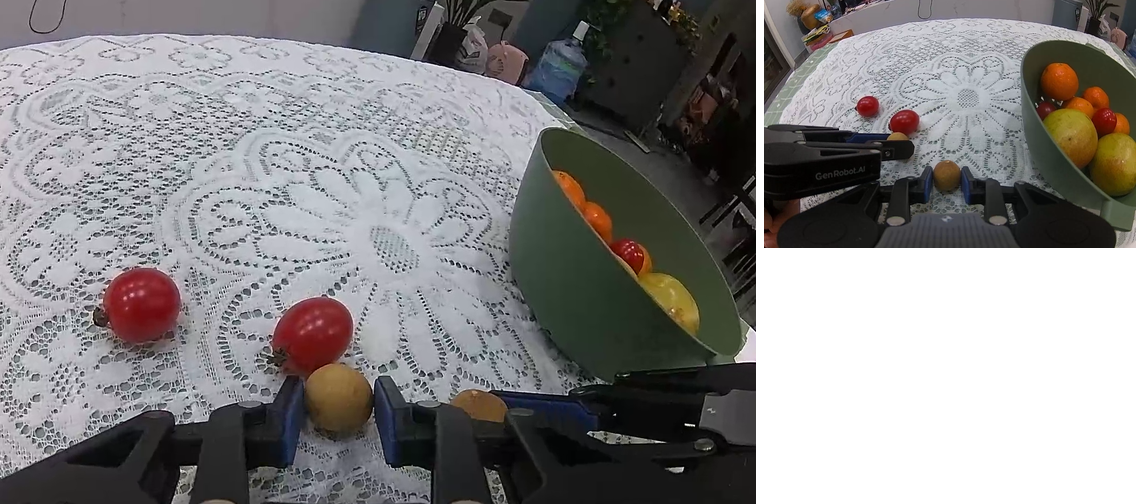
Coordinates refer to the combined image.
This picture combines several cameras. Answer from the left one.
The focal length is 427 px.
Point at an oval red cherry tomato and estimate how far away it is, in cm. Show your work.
Position in the image: (314, 335)
Endpoints: (274, 354), (351, 314)
Apparent span = sqrt((351 - 274)**2 + (354 - 314)**2) = 87 px
Actual span ~ 3.6 cm
Distance = focal length * actual span / apparent span = 427 * 3.6 / 87 = 17.7 cm
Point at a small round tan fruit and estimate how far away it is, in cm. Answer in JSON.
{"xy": [340, 399], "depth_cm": 14.4}
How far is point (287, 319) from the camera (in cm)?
17.0
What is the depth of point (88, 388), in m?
0.14
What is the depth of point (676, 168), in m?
2.92
